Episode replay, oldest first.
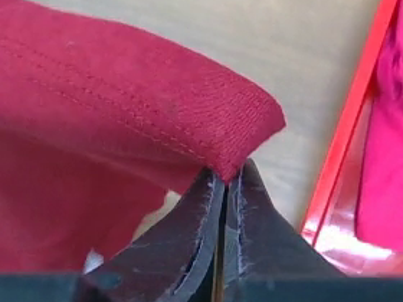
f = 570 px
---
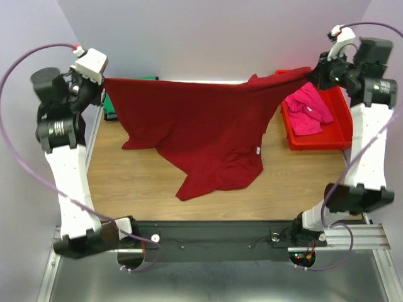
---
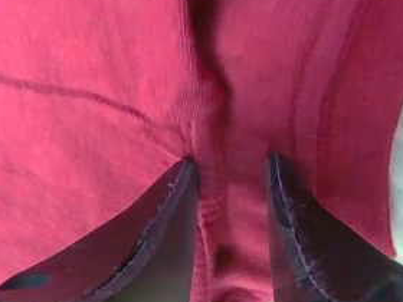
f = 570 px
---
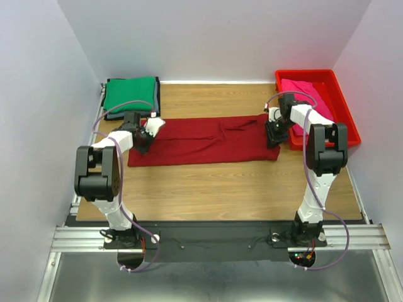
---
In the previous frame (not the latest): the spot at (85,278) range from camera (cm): 8
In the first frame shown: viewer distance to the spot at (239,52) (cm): 55
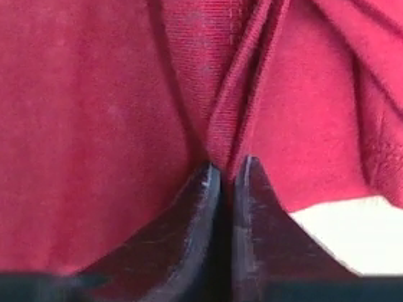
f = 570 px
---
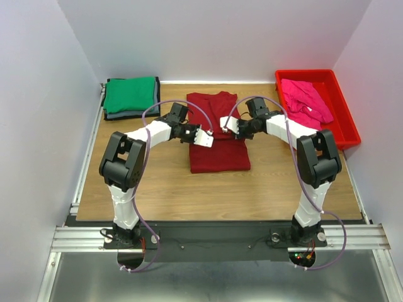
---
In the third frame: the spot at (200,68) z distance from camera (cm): 11
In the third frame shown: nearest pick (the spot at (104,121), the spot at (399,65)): spot at (399,65)
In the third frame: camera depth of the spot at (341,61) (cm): 11
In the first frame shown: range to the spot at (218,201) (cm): 11
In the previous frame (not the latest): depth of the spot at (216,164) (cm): 14
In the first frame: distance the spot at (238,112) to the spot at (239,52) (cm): 43
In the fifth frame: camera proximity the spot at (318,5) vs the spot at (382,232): spot at (318,5)
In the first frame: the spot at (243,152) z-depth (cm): 14
